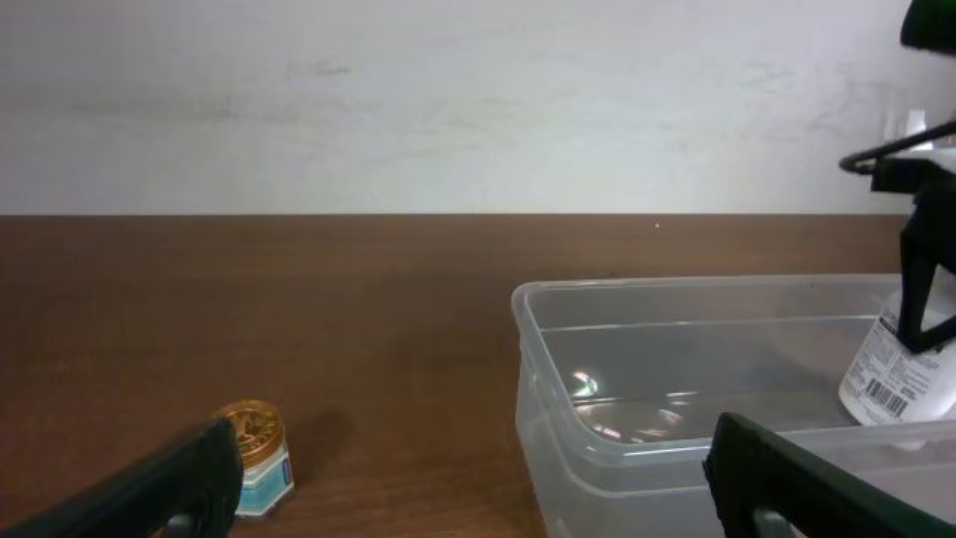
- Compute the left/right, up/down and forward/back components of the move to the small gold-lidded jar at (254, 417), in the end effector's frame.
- Left: 4.6 inches, down: 4.2 inches, forward: 4.7 inches
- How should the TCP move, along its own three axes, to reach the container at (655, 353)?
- Right: 4.7 inches, down: 4.9 inches, forward: 8.0 inches
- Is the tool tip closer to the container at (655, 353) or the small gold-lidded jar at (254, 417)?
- The small gold-lidded jar
